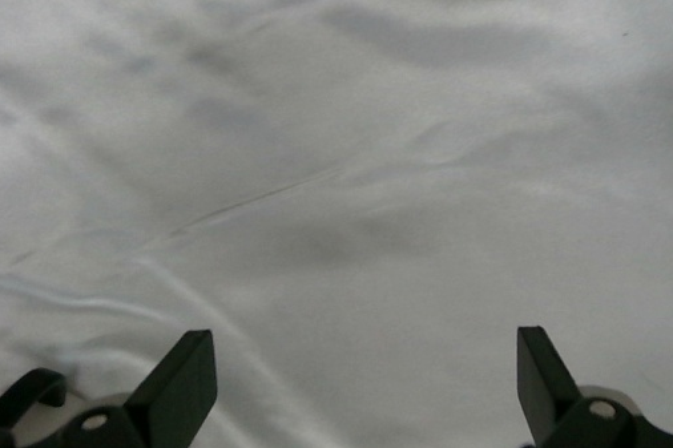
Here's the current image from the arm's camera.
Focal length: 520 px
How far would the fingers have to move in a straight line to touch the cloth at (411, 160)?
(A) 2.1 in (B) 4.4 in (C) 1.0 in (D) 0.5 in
(B) 4.4 in
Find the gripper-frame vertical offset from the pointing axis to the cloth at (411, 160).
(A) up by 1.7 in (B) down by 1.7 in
(A) up by 1.7 in
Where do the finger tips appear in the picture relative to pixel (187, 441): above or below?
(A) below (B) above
(B) above
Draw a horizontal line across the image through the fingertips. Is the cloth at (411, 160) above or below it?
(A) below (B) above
(B) above
